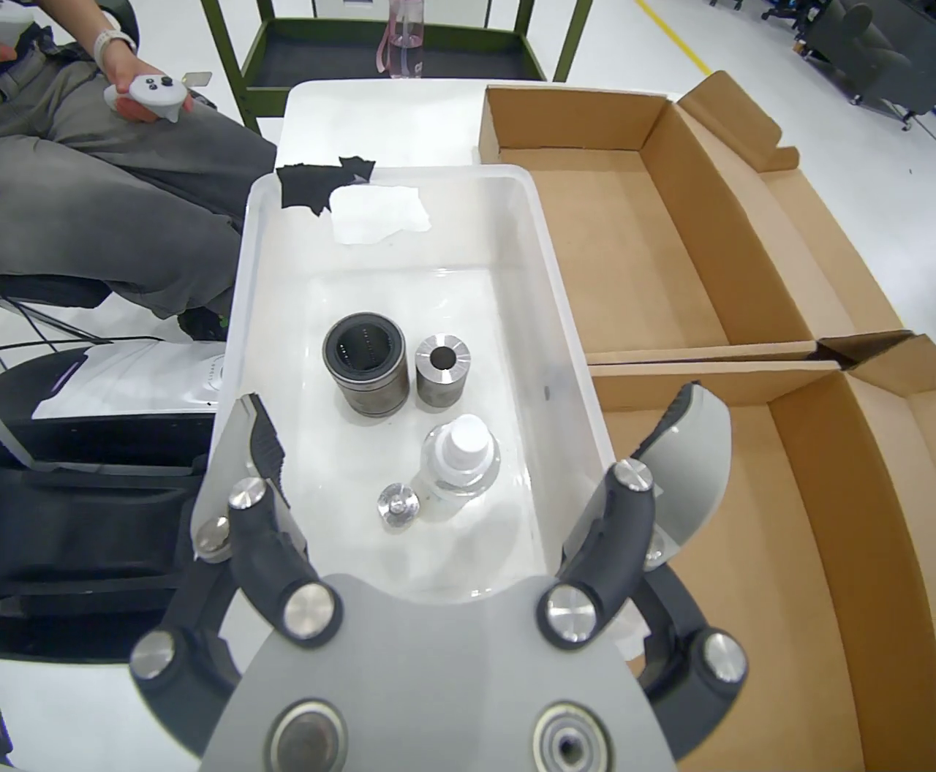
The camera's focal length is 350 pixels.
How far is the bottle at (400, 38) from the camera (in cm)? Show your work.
True size ≈ 8.8 cm
Opposite edges: (383, 38), (423, 39)
Size in pixels = √((423 - 383)² + (39 - 38)²) = 40 px
Depth = focal length · true size / size in pixels = 350 · 8.8 / 40 = 77.0 cm
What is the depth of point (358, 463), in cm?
25.9
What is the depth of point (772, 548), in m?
0.247
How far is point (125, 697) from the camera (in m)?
0.352
